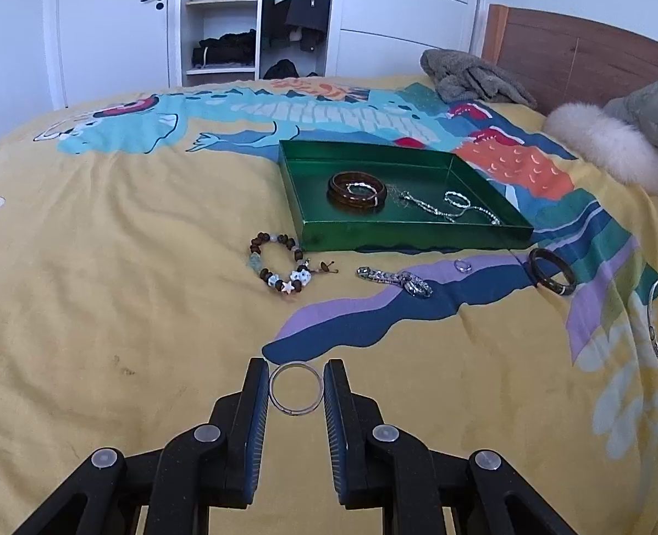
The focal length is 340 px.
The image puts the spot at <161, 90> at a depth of 3 feet.
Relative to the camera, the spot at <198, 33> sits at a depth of 5 feet.
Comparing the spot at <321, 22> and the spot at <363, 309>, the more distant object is the spot at <321, 22>.
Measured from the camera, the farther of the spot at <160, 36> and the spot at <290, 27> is the spot at <160, 36>.
